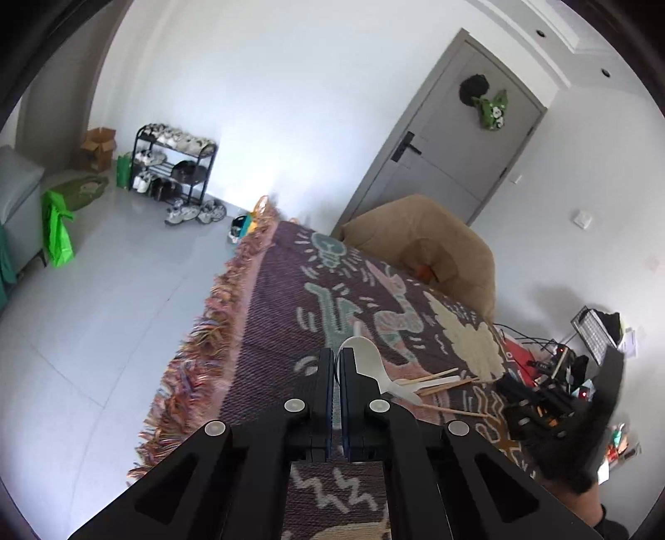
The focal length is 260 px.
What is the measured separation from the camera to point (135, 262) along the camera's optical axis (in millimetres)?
1045

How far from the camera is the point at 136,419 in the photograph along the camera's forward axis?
1.995ft

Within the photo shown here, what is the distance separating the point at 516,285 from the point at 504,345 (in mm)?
752

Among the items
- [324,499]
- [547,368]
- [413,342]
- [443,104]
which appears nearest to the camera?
[324,499]

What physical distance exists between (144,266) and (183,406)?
125.3cm

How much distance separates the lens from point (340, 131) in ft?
4.52

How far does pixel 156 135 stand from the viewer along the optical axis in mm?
1124

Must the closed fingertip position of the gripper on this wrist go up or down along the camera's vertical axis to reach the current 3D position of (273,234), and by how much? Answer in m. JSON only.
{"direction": "up", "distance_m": 0.132}

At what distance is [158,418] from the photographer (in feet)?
0.51

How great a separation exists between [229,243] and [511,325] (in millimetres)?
1705

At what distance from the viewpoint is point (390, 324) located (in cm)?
41.2

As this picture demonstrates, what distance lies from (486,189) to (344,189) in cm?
104.1

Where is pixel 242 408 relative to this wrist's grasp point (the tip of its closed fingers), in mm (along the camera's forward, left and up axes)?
(74, 84, -74)

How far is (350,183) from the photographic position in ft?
5.24

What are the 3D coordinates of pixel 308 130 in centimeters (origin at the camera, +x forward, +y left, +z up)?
(137.9, 16.4, 99.1)

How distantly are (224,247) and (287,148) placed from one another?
75.0 centimetres

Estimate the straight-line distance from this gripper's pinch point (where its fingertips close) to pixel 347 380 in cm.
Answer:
3.4

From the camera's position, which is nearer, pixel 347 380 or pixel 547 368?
pixel 347 380

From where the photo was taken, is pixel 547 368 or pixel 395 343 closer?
pixel 395 343

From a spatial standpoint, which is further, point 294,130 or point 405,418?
point 294,130

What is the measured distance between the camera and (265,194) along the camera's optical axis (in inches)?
65.27

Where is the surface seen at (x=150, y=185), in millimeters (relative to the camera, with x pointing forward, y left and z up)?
(1334, 1285, 722)

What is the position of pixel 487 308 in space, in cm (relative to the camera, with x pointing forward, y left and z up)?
(71.9, -49.0, -6.2)

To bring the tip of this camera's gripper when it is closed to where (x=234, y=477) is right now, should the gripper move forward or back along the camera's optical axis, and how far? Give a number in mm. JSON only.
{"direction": "back", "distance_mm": 73}

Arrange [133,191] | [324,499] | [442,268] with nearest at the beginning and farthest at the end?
[324,499], [442,268], [133,191]

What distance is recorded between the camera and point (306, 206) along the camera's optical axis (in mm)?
1713

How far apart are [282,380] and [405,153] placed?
63.55 inches
